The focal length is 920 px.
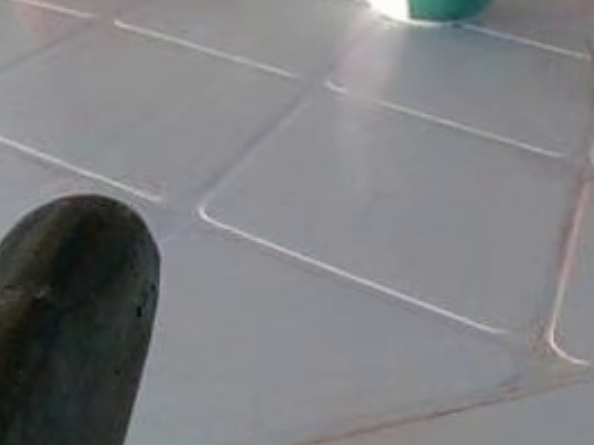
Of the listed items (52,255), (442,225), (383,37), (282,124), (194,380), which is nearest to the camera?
(52,255)

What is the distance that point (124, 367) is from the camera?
94 mm

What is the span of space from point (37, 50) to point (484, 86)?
18.2cm

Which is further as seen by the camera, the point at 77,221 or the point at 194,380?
the point at 194,380

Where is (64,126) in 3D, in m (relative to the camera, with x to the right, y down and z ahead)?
(-0.079, -0.033, 0.318)

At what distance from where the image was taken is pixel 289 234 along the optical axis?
0.266 meters

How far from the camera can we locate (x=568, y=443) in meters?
0.200

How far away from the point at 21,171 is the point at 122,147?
0.034 meters

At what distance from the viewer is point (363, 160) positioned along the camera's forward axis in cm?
30.8

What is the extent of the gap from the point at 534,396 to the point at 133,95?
0.644ft

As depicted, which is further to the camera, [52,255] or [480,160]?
[480,160]

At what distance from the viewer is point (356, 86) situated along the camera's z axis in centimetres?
36.1

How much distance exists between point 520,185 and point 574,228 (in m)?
0.028

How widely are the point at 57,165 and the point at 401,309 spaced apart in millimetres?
124

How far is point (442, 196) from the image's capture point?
0.951 feet

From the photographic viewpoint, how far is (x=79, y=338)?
3.15 inches

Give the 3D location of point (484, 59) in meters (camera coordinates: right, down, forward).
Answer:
(0.084, -0.073, 0.396)

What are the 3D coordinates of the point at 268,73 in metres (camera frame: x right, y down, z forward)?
(-0.011, -0.061, 0.369)

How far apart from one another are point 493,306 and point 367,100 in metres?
0.133

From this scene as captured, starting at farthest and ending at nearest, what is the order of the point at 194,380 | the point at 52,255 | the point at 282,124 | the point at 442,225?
the point at 282,124
the point at 442,225
the point at 194,380
the point at 52,255

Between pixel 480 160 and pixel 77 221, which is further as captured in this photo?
pixel 480 160

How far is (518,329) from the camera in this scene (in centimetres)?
23.3

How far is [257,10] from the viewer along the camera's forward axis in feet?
1.420
